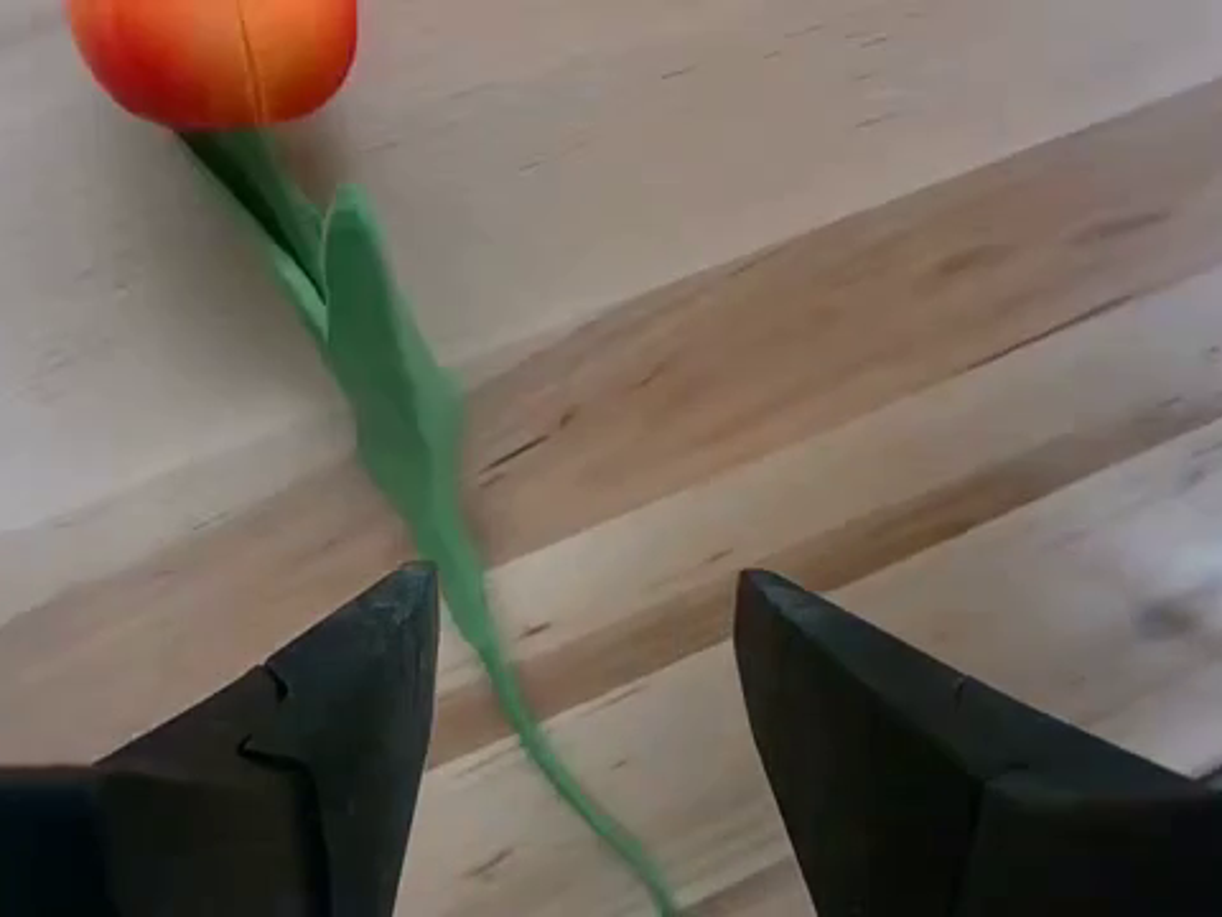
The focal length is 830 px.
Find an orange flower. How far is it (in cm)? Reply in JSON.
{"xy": [204, 64], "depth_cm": 9.4}
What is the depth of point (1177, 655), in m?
0.25
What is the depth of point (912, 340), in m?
0.17
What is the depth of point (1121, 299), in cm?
18.5
